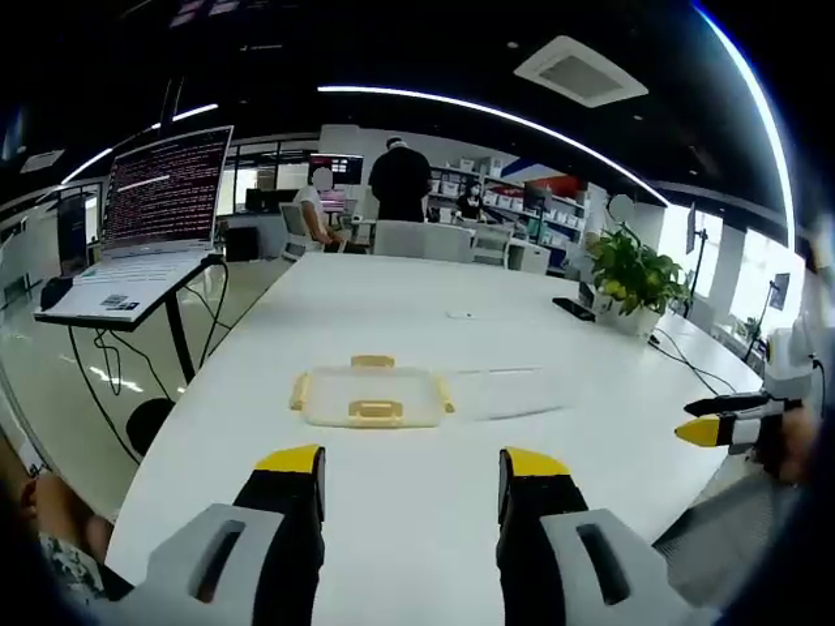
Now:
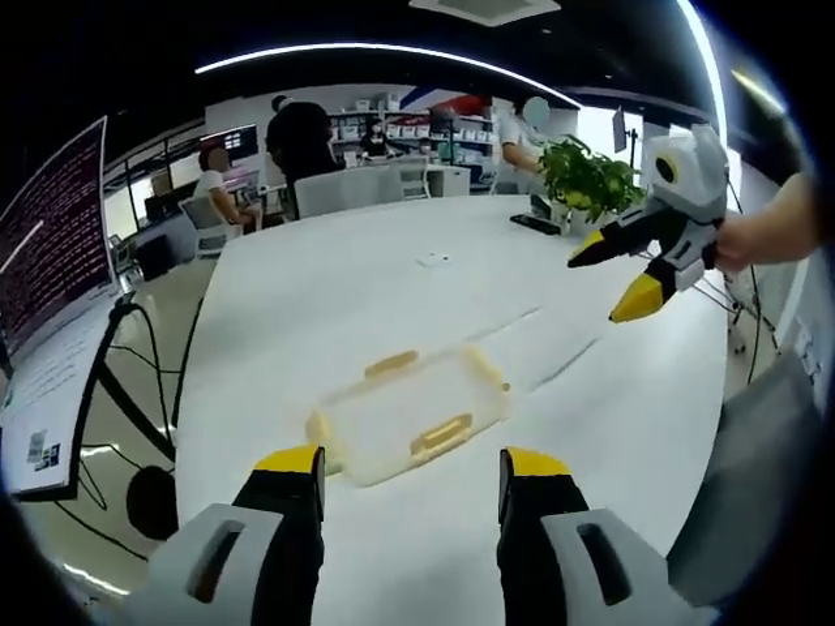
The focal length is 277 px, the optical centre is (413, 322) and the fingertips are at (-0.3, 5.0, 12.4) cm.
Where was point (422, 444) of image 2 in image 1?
[358, 409]
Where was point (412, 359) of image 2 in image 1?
[390, 364]
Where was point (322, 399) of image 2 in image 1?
[315, 370]
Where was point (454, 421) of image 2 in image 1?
[387, 403]
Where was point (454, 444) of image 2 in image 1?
[385, 424]
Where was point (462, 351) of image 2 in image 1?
[434, 376]
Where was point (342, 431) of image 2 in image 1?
[317, 391]
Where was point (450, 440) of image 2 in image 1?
[382, 418]
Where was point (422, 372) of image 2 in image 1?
[394, 378]
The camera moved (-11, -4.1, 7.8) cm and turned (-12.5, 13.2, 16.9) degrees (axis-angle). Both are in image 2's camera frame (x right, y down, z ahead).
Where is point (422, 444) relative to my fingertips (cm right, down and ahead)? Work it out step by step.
In image 1: (358, 409)
Lens distortion: small
With the camera's turn undone = (358, 409) rotated by (12.5, -13.2, -16.9) degrees = (313, 372)
Parallax in x = 313 - 422 = -109 px
Pixels from centre = 313 - 413 = -100 px
Depth = (focal length · move right - pixels from centre · move ahead) / parallax = (277 · (-11) - (-100) · 7.8) / (-109) = (-3047 - (-780)) / (-109) = -2267 / (-109) = 20.8 cm
Right of the camera ≈ 0.7 cm
Down from the camera ≈ 9.8 cm
From the fingertips = (right, down, depth) - fingertips = (0.7, 9.8, 20.8) - (-0.3, 5.0, 12.4) = (1.0, 4.8, 8.4) cm
Between the fingers? no
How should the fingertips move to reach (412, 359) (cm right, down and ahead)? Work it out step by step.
In image 1: (390, 364)
Lens distortion: small
With the camera's turn undone = (390, 364) rotated by (12.5, -13.2, -16.9) degrees = (330, 319)
Parallax in x = 330 - 412 = -82 px
Pixels from centre = 330 - 413 = -83 px
Depth = (focal length · move right - pixels from centre · move ahead) / parallax = (277 · (-11) - (-83) · 7.8) / (-82) = (-3047 - (-647.4)) / (-82) = -2399.6 / (-82) = 29.3 cm
Right of the camera = (x - centre x) · depth / focal length = (412 - 413) · 29.3 / 277 = -0.1 cm
Down from the camera = (y - centre y) · depth / focal length = (359 - 322) · 29.3 / 277 = 3.9 cm
From the fingertips = (right, down, depth) - fingertips = (-0.1, 3.9, 29.3) - (-0.3, 5.0, 12.4) = (0.2, -1.1, 16.9) cm
Between the fingers? no
